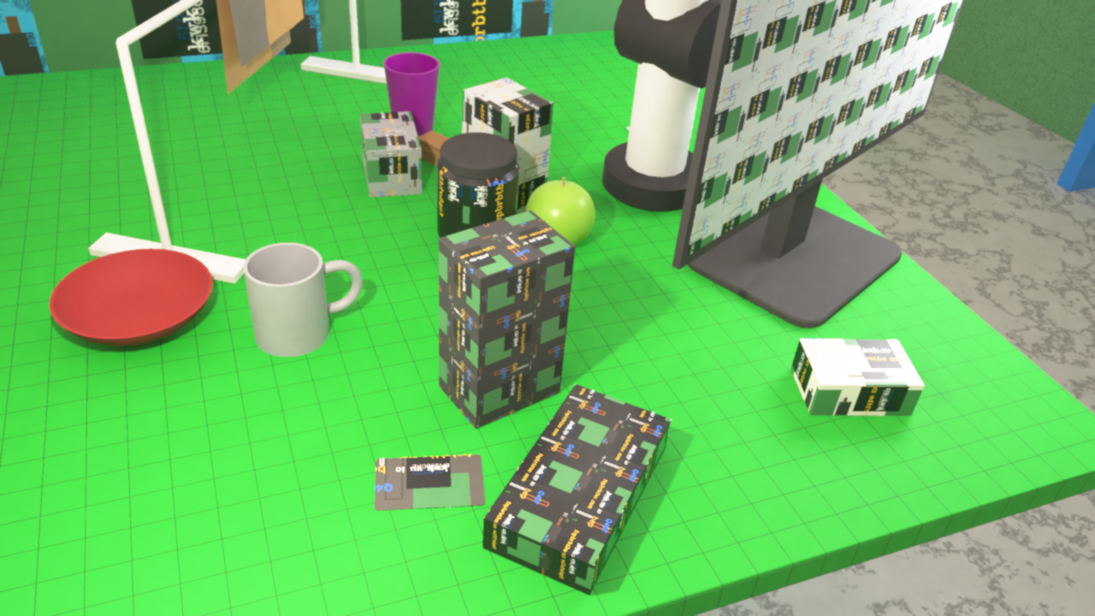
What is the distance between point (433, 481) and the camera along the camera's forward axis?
2.388 feet

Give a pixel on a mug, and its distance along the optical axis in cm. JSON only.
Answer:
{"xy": [295, 305], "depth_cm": 80.2}

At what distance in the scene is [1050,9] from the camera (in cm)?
343.7

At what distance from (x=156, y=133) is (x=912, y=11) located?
90.0cm

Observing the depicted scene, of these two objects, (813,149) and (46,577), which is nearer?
(46,577)

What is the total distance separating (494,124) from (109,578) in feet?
1.910

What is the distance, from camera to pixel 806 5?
0.751 m

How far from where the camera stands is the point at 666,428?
74.5cm

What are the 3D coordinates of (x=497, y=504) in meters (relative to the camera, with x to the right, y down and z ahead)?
(-0.037, 0.144, 0.669)

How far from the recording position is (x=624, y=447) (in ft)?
2.373

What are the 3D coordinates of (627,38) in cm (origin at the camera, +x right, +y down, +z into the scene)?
(8.8, -29.8, 100.3)

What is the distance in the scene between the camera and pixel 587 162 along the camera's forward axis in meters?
1.171

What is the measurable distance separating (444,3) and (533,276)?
0.845 metres

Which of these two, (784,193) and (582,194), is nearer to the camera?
(784,193)

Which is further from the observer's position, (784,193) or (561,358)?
(784,193)

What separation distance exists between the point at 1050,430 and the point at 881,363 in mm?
166

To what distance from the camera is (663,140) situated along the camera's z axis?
1.053 m

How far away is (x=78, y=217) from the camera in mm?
989
